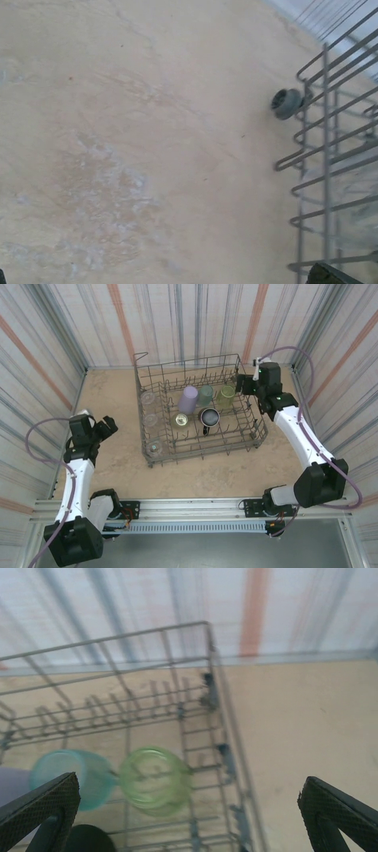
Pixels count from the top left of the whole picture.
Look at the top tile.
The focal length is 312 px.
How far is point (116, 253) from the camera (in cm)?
24.4
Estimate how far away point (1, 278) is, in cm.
9.3
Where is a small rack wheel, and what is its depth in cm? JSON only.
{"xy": [287, 103], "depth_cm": 33.2}
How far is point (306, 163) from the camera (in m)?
0.359
